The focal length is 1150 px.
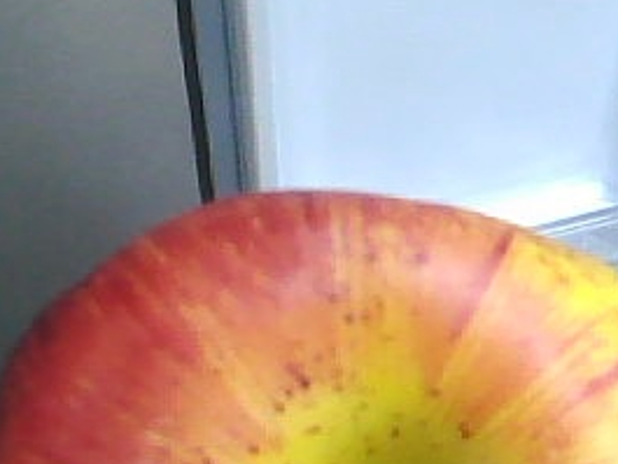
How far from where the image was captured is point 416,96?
73.6 centimetres

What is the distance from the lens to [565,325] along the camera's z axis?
0.099 meters

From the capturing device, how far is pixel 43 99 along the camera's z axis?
201.1 cm

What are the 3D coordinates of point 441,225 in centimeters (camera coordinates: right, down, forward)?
(1.2, -0.1, 10.4)

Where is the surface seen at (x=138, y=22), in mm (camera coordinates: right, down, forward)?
(-311, -385, 2152)

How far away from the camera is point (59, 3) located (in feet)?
7.201

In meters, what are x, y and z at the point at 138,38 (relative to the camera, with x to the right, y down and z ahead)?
(-0.307, -0.350, 2.120)

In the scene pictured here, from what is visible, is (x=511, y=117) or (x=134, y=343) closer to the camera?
(x=134, y=343)

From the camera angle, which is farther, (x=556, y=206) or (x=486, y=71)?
(x=556, y=206)

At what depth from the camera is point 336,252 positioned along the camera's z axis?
0.101 meters

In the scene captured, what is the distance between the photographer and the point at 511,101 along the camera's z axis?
30.30 inches

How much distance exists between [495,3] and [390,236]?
62.9 centimetres

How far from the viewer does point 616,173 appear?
833mm

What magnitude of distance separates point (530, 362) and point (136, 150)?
185.3 cm

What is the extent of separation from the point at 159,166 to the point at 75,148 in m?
0.148

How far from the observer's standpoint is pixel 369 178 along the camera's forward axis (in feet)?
2.530

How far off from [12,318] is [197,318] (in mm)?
1637

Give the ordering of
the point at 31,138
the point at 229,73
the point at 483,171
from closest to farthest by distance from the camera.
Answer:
the point at 229,73 < the point at 483,171 < the point at 31,138

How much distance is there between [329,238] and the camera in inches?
4.01

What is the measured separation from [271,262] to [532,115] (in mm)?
707

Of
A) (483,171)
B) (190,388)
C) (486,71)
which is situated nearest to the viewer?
(190,388)

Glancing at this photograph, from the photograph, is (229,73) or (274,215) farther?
(229,73)

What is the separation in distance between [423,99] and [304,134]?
0.086 m
